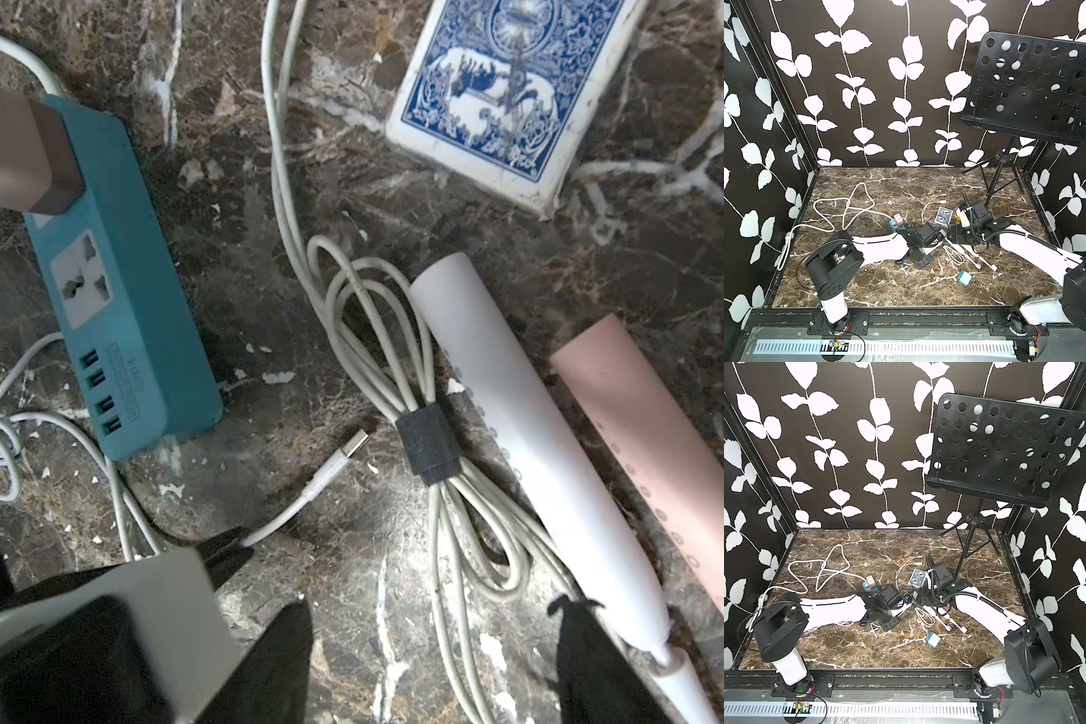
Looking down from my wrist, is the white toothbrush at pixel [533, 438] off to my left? No
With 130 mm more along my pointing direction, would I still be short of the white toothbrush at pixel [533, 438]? No
